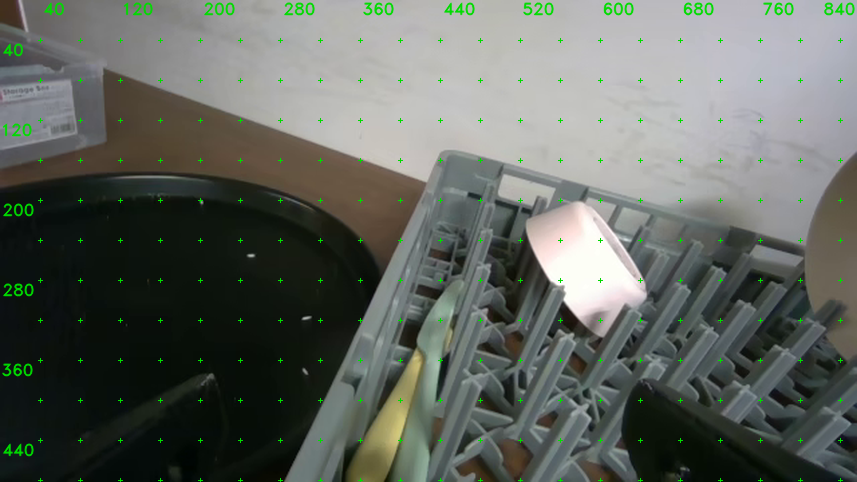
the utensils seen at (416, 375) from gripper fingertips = 0.194 metres
